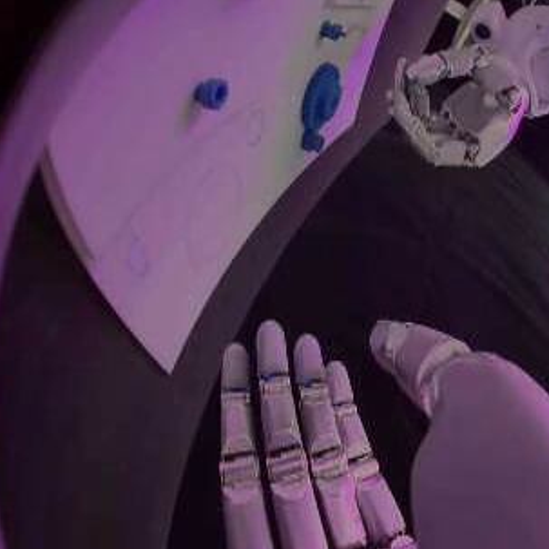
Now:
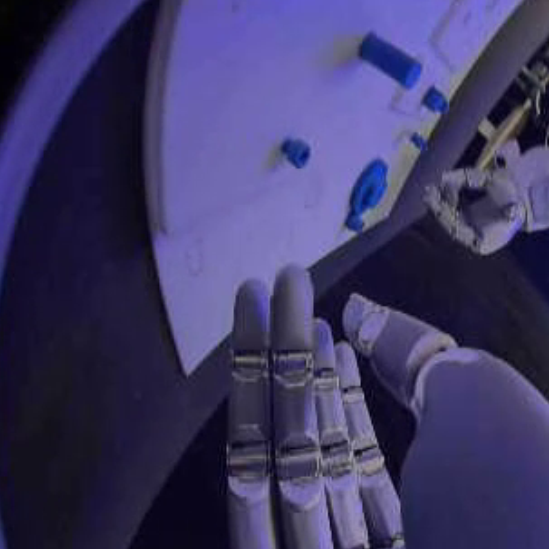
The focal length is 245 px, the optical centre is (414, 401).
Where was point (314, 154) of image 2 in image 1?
[233, 87]
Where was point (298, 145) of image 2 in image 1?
[210, 86]
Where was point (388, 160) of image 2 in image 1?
[337, 62]
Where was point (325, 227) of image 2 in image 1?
[278, 159]
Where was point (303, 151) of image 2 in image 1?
[218, 89]
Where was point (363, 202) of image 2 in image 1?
[316, 115]
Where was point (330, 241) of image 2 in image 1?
[291, 171]
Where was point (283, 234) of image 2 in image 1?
[230, 185]
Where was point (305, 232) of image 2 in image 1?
[256, 172]
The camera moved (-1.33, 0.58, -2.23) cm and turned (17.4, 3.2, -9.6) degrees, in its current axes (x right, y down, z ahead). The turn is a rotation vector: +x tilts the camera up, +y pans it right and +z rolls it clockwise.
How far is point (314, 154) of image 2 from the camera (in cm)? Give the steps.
Same point in image 1: (233, 87)
Lens distortion: too large to triangulate
Estimated depth ≈ 14.3 cm
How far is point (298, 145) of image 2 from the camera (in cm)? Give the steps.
Same point in image 1: (210, 86)
Lens distortion: too large to triangulate
Estimated depth ≈ 10.8 cm
